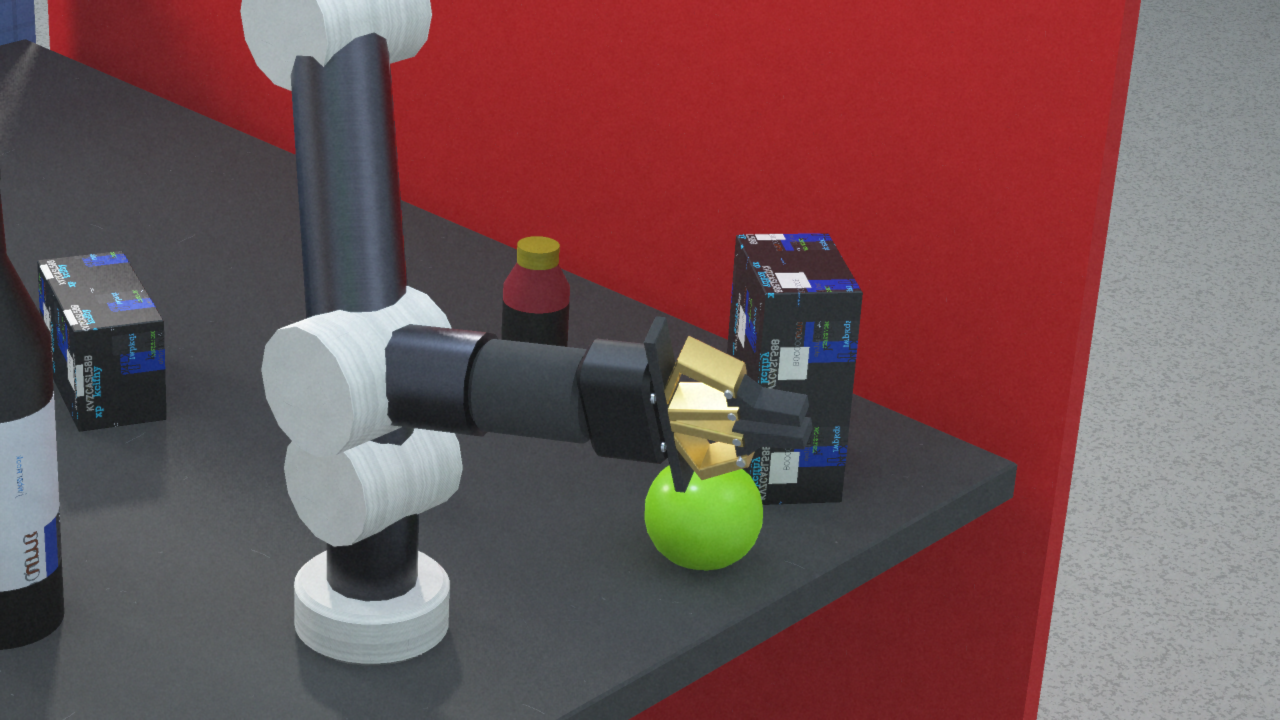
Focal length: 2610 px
- Identify the one closer to the camera: the spot at pixel (1136, 502) or the bottle located at (536, 295).
- the bottle located at (536, 295)
- What's the camera depth reading for the box located at (103, 340), in metres?
- 1.76 m
- From this vantage point, how far off is the spot at pixel (78, 453), in metres?
- 1.76 m
